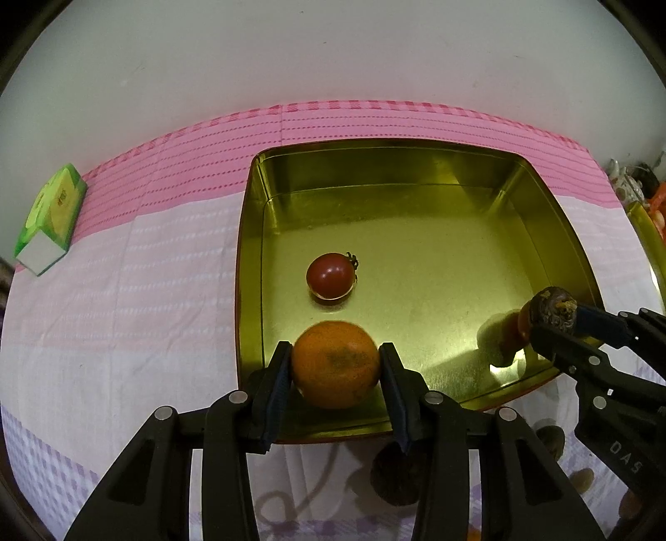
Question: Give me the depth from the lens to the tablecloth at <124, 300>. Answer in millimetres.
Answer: 161 millimetres

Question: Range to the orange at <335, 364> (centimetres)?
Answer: 9.5 centimetres

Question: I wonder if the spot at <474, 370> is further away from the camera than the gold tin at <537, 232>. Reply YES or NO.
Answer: NO

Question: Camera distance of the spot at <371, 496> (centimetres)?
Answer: 10.9 centimetres

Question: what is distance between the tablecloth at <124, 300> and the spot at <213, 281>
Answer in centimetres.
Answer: 9.1 centimetres

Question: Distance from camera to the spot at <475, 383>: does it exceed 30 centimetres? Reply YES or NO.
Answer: NO

